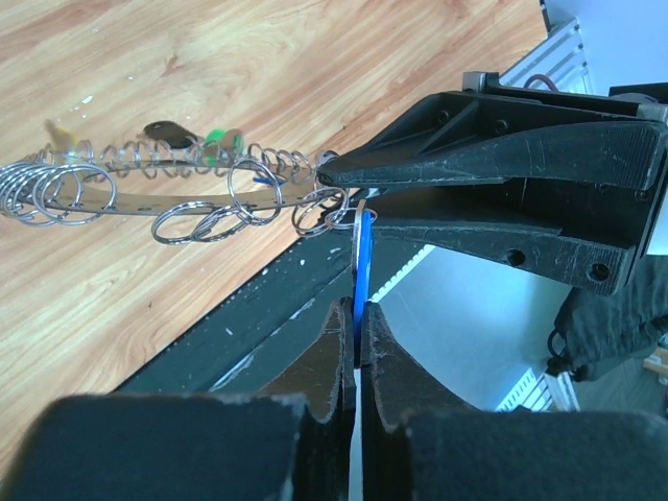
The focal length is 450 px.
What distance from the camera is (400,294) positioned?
0.58 m

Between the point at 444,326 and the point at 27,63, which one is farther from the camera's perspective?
the point at 444,326

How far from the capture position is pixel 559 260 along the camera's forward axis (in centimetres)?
17.5

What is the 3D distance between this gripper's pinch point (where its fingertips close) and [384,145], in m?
0.08

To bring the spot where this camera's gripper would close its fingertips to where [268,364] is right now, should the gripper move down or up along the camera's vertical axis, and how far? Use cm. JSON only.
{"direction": "down", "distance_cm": 10.6}

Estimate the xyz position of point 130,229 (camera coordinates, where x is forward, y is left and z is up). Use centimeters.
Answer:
(41.0, 17.9, 1.9)

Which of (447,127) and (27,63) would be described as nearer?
(447,127)

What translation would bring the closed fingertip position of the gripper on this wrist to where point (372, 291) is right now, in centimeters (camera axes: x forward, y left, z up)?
(40.7, -4.0, -3.2)

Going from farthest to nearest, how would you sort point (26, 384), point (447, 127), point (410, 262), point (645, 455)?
point (410, 262), point (26, 384), point (447, 127), point (645, 455)

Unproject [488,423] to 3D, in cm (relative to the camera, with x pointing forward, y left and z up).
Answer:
(3.2, -1.1, -1.3)

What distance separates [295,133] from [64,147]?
207mm

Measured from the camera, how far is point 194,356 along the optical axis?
0.46 m

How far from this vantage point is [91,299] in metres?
0.40

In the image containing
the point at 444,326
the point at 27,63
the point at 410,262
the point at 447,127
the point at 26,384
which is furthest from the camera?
the point at 444,326

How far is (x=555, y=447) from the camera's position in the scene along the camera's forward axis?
0.03m

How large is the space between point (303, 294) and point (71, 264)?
0.731ft

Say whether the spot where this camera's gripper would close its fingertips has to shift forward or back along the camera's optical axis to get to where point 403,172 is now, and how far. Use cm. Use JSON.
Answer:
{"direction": "forward", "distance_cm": 1.8}

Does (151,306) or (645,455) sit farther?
(151,306)

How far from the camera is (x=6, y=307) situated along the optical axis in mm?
372

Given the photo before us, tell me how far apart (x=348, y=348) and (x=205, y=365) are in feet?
1.29

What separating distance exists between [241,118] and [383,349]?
1.262 feet

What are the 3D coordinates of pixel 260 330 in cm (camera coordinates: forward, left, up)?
(48.7, 7.8, -8.5)

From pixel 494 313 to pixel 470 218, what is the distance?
560mm

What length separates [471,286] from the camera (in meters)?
0.65

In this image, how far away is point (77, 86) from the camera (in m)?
0.37

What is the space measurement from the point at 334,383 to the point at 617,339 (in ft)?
2.91

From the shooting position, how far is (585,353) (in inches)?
30.27
